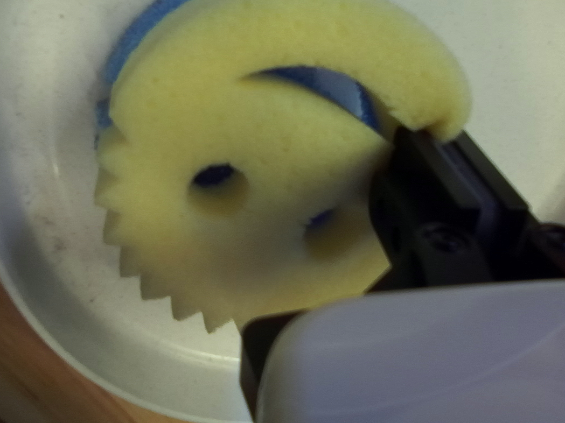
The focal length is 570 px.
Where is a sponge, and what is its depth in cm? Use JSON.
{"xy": [239, 159], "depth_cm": 14.5}
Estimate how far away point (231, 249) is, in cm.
15.9
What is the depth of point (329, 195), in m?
0.151
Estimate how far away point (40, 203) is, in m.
0.171
